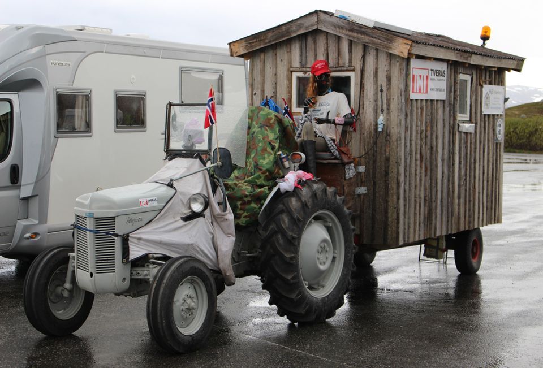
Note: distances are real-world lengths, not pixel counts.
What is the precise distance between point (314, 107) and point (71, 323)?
12.6 ft

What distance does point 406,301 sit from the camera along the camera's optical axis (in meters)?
8.71

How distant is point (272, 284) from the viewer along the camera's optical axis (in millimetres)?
7266

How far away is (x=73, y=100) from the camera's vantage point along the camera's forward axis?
10.6 meters

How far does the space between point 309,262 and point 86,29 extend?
552cm

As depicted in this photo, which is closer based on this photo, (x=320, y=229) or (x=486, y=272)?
(x=320, y=229)

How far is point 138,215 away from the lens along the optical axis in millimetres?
6512

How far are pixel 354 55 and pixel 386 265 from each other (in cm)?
337

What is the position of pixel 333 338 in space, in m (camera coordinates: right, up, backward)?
(0.57, -1.42, -7.07)

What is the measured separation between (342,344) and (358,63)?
3620 mm

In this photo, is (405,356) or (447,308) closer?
(405,356)

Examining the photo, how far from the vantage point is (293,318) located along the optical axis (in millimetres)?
7406

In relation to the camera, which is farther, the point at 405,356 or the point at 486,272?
the point at 486,272

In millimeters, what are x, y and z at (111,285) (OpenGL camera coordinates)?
(-1332, -841, -6398)

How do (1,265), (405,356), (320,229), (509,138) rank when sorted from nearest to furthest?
(405,356) → (320,229) → (1,265) → (509,138)

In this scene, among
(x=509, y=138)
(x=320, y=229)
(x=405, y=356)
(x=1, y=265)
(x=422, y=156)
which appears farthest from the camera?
(x=509, y=138)

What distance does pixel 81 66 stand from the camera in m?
10.7

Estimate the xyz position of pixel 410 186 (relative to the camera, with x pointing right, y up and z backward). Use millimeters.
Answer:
(1627, -33, -9023)

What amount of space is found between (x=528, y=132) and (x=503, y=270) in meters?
31.6

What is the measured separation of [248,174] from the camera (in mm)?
7633

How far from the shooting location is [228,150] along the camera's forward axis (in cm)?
729

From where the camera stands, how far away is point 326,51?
9.36 meters

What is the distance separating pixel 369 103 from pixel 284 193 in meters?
2.05
